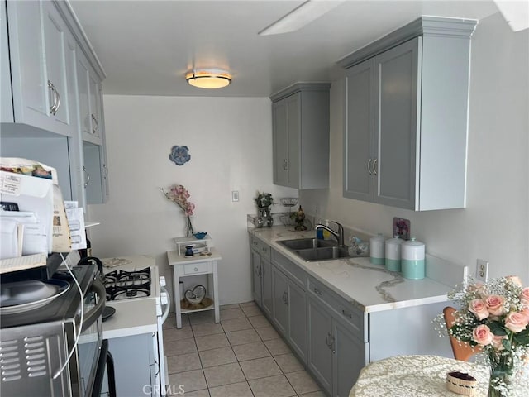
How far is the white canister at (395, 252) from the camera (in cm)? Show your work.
Endpoints: (395, 236), (392, 271)
Actual size ≈ 23.5 cm
Size in pixels = √((395 - 392)² + (271 - 236)²) = 35 px
Focal length ≈ 370 px
Depth = focal length · actual size / size in pixels = 370 · 23.5 / 35 = 248.4 cm
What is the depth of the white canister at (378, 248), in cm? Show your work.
Endpoints: (377, 234), (377, 264)
Actual size ≈ 21.7 cm
Size in pixels = 264 - 234 = 30 px
Depth = focal length · actual size / size in pixels = 370 · 21.7 / 30 = 267.6 cm
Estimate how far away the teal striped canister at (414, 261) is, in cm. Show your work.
Endpoints: (413, 237), (413, 279)
Actual size ≈ 26.0 cm
Size in pixels = 279 - 237 = 42 px
Depth = focal length · actual size / size in pixels = 370 · 26.0 / 42 = 229.0 cm
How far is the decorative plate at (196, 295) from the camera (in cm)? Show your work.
Endpoints: (183, 294), (206, 294)
Actual size ≈ 24.2 cm
Size in pixels = 206 - 183 = 23 px
Depth = focal length · actual size / size in pixels = 370 · 24.2 / 23 = 389.3 cm
